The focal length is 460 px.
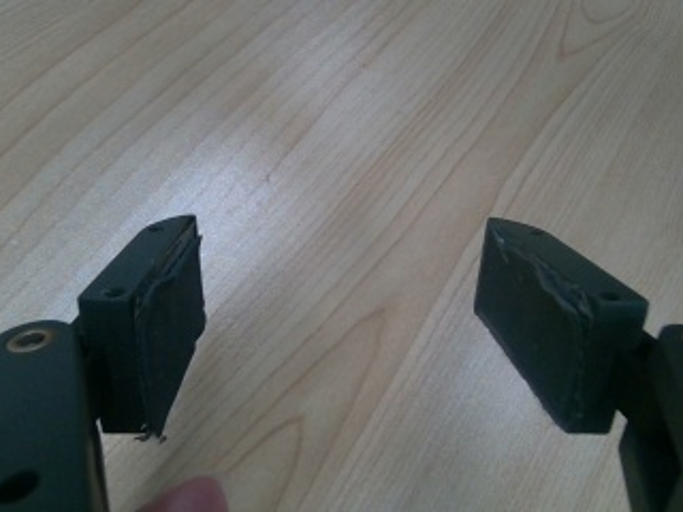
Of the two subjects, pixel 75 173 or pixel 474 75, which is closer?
pixel 75 173

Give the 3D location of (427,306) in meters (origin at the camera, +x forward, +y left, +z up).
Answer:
(0.146, -0.027, -0.016)

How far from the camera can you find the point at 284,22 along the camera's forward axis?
0.168 metres

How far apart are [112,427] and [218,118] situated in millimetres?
105

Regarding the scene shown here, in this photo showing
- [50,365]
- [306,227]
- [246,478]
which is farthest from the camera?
[306,227]

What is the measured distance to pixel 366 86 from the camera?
0.548 feet

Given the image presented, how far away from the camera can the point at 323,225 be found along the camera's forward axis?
0.478ft

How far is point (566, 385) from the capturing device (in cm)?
7.9

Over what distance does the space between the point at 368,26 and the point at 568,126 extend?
3.42 inches

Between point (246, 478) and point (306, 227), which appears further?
point (306, 227)

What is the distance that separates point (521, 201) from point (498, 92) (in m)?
0.046

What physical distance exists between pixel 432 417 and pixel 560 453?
0.135ft

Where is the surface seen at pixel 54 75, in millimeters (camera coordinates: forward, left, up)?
(139, 91, 57)

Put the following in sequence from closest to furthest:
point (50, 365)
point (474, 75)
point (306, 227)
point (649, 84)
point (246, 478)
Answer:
point (50, 365), point (246, 478), point (306, 227), point (474, 75), point (649, 84)

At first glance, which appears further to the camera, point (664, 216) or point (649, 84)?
point (649, 84)

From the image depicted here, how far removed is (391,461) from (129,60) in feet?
0.488

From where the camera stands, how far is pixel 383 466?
12.7 cm

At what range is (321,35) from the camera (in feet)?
0.558

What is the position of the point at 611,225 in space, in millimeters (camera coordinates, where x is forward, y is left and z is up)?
(174, -98, 11)

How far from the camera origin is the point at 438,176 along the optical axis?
0.162 m

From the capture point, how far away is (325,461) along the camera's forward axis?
0.405 feet

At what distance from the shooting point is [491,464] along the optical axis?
0.442 ft

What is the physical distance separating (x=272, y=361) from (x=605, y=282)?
3.31 inches
